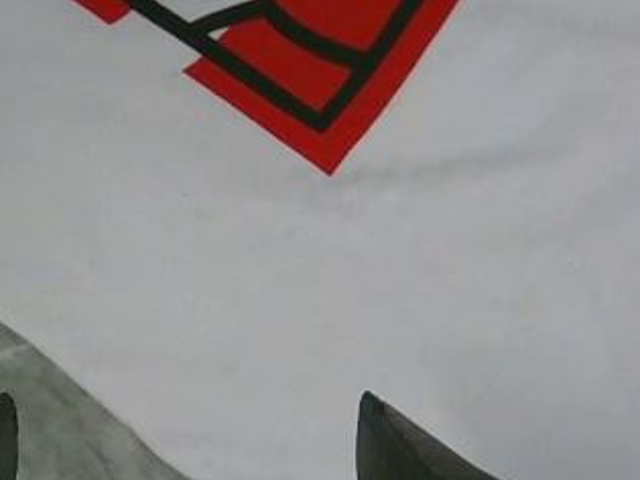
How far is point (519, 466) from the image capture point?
0.259 m

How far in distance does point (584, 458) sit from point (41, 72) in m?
0.237

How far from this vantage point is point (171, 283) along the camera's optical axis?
0.949 feet

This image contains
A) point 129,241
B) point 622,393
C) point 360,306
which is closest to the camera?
point 622,393

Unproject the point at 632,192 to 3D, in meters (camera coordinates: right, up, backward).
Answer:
(0.093, 0.014, -0.255)

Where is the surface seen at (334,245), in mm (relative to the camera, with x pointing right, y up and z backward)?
(4, -2, -276)

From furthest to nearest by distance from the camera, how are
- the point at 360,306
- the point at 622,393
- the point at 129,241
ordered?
the point at 129,241
the point at 360,306
the point at 622,393

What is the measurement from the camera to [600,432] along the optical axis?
0.254m

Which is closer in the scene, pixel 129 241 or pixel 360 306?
pixel 360 306

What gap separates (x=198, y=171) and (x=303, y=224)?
0.044m

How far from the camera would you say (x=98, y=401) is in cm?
29.7

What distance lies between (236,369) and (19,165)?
0.119m

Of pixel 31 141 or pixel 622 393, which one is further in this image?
pixel 31 141

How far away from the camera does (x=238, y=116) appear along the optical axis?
0.937ft

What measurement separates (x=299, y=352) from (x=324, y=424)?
2.6 cm

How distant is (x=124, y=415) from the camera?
292mm

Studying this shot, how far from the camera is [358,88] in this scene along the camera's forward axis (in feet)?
0.908

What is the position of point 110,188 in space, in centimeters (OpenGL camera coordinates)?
(-7.9, 2.0, -29.7)

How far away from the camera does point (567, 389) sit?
25.7 cm

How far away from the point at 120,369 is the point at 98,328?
0.018 m

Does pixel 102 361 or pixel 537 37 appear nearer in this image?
pixel 537 37

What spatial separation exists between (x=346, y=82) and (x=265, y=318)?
0.085 metres

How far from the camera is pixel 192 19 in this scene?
0.292m
